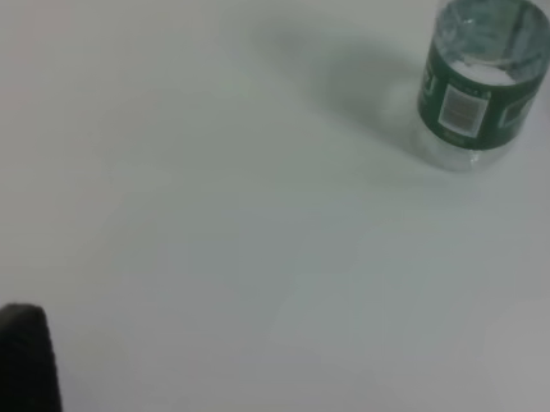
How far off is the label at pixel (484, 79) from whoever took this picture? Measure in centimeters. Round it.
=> About 35 centimetres.
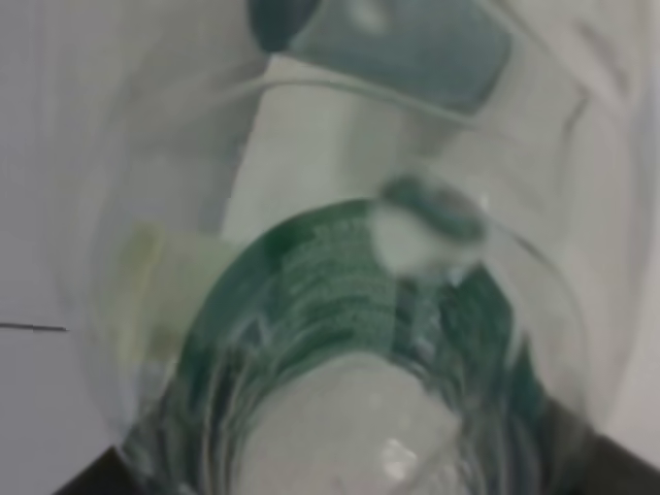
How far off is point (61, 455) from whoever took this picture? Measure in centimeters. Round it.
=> About 57 centimetres.
